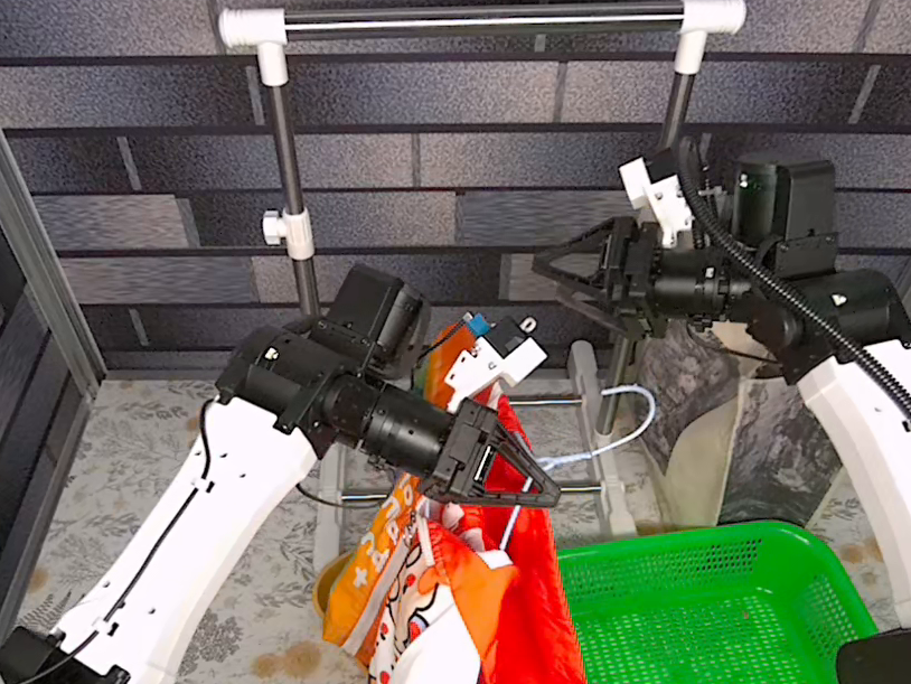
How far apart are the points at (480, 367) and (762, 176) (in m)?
0.243
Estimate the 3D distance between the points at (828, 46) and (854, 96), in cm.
7.4
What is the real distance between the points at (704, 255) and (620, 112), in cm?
41.6
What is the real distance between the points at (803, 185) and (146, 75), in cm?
72.9
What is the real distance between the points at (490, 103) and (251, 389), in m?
0.604
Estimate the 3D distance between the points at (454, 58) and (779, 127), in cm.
40.2
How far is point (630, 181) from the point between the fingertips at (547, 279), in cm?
10.5
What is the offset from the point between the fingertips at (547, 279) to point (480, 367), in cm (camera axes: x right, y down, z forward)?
-6.3, 8.6, -8.3
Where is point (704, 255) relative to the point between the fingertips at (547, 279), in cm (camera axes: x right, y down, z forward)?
11.3, -0.3, -7.6
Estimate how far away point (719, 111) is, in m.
0.969
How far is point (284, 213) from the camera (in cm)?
80.7
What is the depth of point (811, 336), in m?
0.540
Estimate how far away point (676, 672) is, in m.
0.931
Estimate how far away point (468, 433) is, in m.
0.572
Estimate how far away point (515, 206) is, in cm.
105.2
